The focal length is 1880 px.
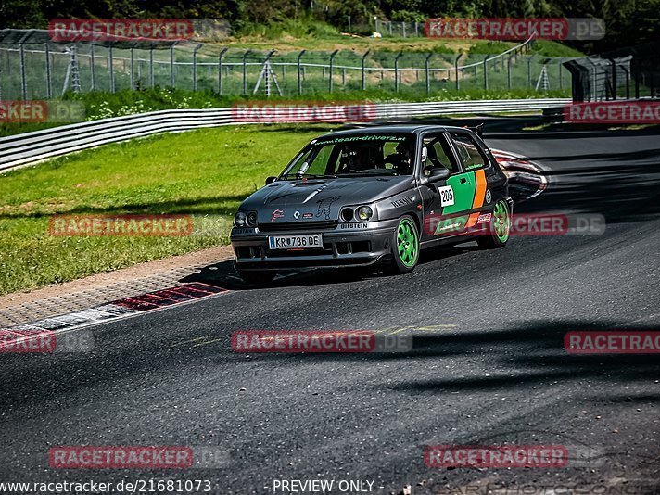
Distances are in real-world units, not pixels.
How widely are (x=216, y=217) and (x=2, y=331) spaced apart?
14672 mm

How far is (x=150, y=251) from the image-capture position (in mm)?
25507

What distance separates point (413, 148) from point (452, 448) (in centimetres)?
1140

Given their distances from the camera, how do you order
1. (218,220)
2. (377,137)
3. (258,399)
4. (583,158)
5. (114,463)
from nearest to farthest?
(114,463) → (258,399) → (377,137) → (218,220) → (583,158)

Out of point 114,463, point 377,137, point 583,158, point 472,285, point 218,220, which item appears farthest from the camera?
point 583,158

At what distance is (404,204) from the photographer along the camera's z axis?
19.0 meters

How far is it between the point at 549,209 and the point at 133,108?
141 ft

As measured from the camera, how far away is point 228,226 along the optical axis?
29.1m

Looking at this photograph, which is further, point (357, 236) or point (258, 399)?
point (357, 236)

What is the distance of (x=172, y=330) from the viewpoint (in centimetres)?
1560

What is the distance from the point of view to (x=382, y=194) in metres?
18.7

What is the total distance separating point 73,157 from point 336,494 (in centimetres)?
4743

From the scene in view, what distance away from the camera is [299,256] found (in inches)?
727

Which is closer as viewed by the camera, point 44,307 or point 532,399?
point 532,399

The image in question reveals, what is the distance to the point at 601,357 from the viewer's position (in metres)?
12.2

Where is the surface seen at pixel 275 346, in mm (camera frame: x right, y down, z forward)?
(-401, 730, 13889)

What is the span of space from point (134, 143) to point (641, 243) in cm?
4169

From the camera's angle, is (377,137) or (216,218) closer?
(377,137)

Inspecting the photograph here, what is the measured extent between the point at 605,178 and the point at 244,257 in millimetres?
16802

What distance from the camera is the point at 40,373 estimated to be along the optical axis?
1338cm

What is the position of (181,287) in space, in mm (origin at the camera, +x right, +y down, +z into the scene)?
(-1591, 431, 20073)

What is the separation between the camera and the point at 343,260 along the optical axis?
18.3 m

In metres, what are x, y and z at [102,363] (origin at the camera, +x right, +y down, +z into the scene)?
(-1.65, 0.84, 13.60)
